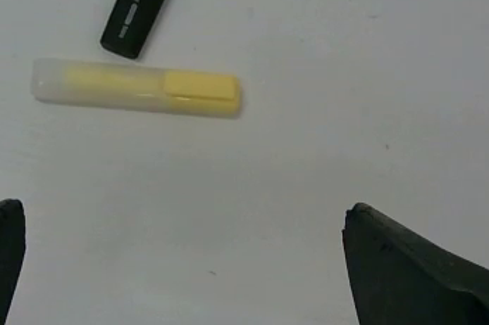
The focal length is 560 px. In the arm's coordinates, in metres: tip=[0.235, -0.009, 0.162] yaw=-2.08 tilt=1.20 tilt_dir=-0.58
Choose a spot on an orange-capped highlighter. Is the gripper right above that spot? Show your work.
Orange-capped highlighter: at (73, 83)
Spot straight below the gripper: (143, 271)
Offset right in the image: about -0.044 m
Offset up in the image: about 0.101 m
Image right, in the arm's axes = (cos(yaw), sin(yaw)) = (cos(-2.08), sin(-2.08)) = (-0.487, -0.873)
Image up, in the arm's axes = (-sin(yaw), cos(yaw)) = (0.873, -0.487)
Move = offset right * image right + offset up * image up = -0.044 * (-0.487, -0.873) + 0.101 * (0.873, -0.487) = (0.110, -0.011) m
New position = tip + move = (0.235, -0.009) + (0.110, -0.011) = (0.345, -0.020) m
Length of the move = sqrt(0.110^2 + (-0.011)^2) = 0.111 m
Lined up (within 0.02 m)? 0.111 >= 0.02, so no
